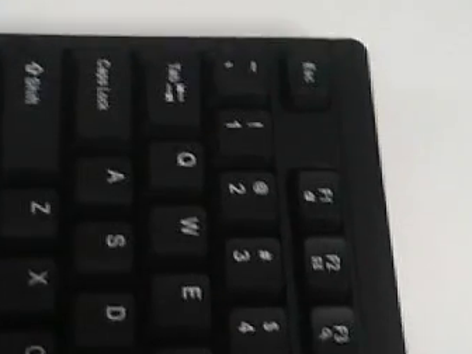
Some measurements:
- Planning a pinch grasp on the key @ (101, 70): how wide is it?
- 15 mm
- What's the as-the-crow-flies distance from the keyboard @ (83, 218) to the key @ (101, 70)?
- 43 mm
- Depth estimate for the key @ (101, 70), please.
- 190 mm
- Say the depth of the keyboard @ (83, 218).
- 178 mm
